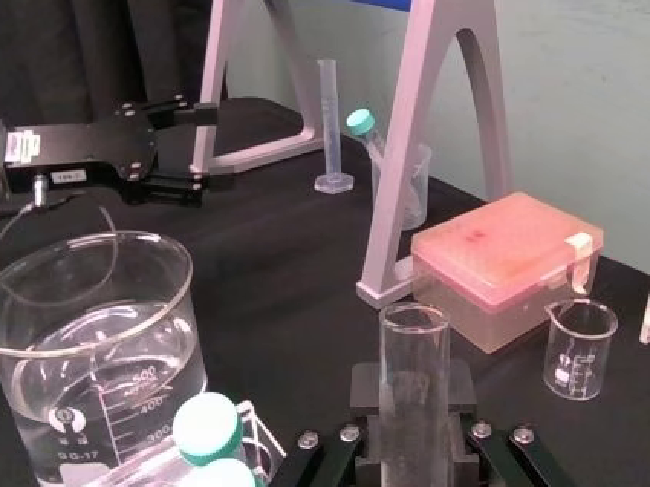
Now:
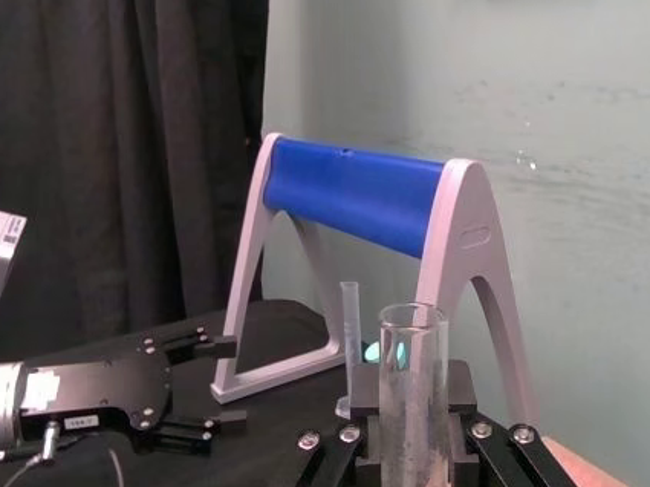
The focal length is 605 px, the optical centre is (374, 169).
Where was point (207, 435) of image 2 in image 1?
[197, 186]
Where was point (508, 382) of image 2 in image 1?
[487, 142]
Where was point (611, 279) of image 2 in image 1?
[580, 70]
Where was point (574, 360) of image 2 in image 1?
[537, 151]
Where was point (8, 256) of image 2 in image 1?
out of view
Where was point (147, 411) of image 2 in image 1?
[135, 164]
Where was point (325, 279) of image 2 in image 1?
[298, 63]
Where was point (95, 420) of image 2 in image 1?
[82, 174]
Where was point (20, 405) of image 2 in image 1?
[3, 158]
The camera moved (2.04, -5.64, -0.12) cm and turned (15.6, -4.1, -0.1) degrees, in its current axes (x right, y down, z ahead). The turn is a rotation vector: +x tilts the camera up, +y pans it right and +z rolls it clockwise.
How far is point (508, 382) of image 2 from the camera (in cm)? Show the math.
Same point in image 1: (487, 142)
Lens distortion: small
Without the rotation = (487, 142) rotated by (-15.6, 4.1, 0.1) degrees = (536, 310)
Disparity in y = 310 - 382 = -72 px
Pixels from centre = 310 - 169 = 141 px
Depth = (focal length × move down - pixels from centre × move ahead) / disparity = (605 × (-5.64) - 141 × (-0.12)) / (-72) = (-3412.2 - (-16.92)) / (-72) = -3395.28 / (-72) = 47.2 cm
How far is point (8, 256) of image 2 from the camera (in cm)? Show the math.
Same point in image 1: out of view, so can't triangulate
Depth ≈ 33.7 cm
